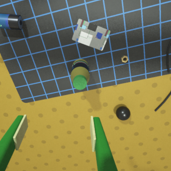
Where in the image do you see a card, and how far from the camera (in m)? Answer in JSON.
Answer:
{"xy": [90, 35], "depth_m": 0.398}

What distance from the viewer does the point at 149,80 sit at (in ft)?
1.49

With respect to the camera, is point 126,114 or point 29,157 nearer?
point 126,114

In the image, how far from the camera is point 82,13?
0.38m

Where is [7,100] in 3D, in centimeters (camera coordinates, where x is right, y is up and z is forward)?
(-24.3, -4.6, 47.6)

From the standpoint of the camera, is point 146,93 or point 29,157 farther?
point 29,157

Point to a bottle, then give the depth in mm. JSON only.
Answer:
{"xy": [80, 74], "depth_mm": 341}

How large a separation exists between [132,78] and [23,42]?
0.32m

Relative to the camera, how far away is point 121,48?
415mm

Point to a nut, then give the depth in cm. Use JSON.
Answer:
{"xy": [125, 60], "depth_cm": 42.4}

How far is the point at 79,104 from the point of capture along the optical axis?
0.49m

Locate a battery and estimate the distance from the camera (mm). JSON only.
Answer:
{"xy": [7, 21], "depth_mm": 349}

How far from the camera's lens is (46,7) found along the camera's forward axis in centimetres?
36.9

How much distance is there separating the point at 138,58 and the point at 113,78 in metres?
0.09

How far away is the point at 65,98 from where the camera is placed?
0.48 meters

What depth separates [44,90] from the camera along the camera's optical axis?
1.521 ft

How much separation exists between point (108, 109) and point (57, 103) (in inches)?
6.36

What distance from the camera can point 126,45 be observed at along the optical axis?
1.350 feet

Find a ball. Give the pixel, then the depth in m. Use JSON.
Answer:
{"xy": [123, 113], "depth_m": 0.457}

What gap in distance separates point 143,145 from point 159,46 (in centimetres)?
34.9

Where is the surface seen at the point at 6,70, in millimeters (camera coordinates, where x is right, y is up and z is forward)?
(-227, 44, 434)
